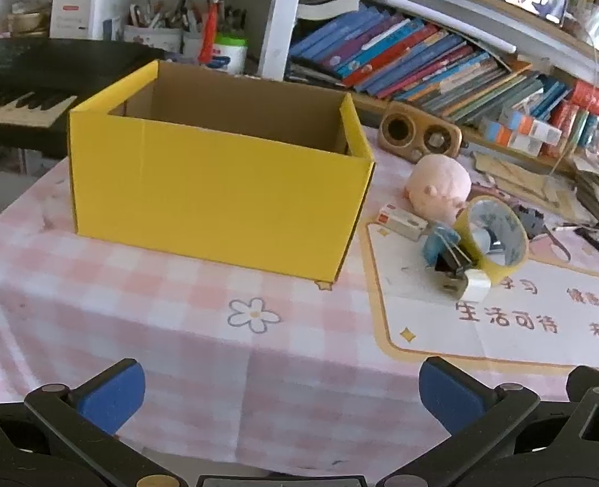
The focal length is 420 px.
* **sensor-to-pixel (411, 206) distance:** 530 millimetres
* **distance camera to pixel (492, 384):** 306 millimetres
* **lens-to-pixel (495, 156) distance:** 831 millimetres
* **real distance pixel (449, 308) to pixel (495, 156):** 592 millimetres
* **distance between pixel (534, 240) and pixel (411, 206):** 204 millimetres
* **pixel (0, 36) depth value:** 733 millimetres
